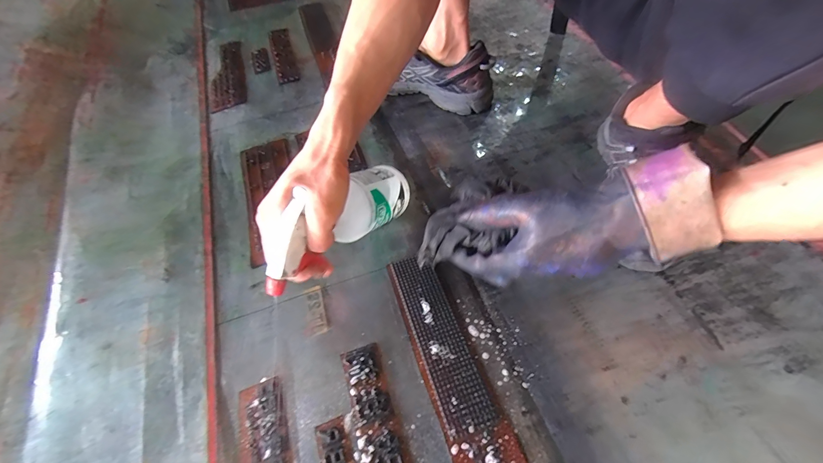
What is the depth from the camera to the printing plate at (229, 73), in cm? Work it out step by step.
Opposite edges: (226, 43), (228, 108)
Physical size across the view: about 13.6 cm
Size in the image = sqrt((228 - 226)^2 + (108 - 43)^2) = 65 px
Focal length: about 350 px
Distance from the camera = focal length * physical size / size in the image = 350 * 13.6 / 65 = 73.2 cm
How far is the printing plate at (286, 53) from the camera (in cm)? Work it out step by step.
Opposite edges: (277, 29), (290, 82)
Physical size across the view: about 11.9 cm
Size in the image = sqrt((290 - 277)^2 + (82 - 29)^2) = 55 px
Distance from the camera = focal length * physical size / size in the image = 350 * 11.9 / 55 = 75.7 cm
